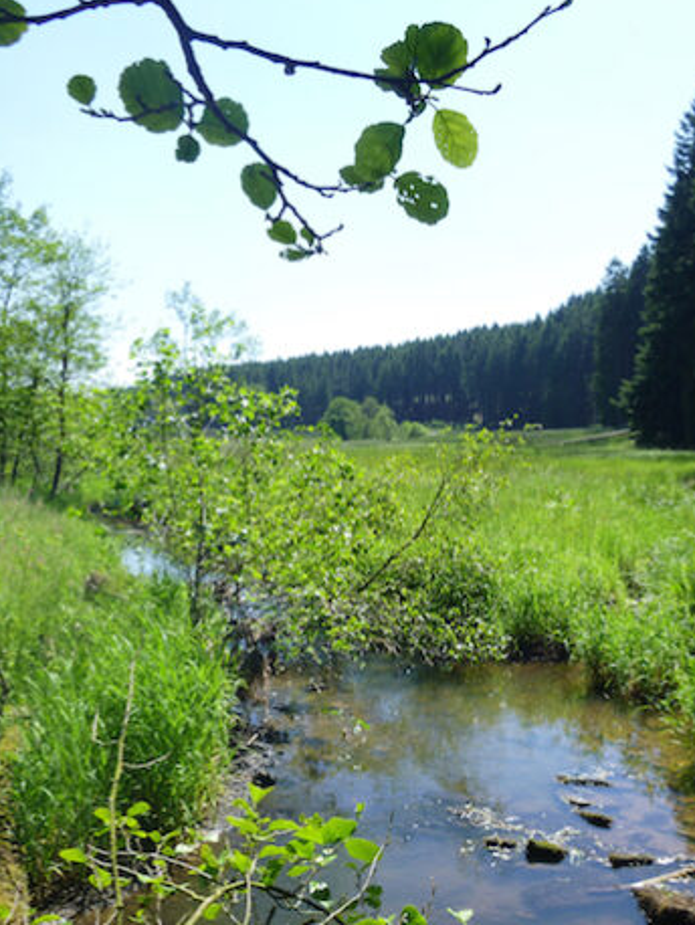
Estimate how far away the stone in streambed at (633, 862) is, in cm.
517.2
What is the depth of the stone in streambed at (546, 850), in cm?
533.8
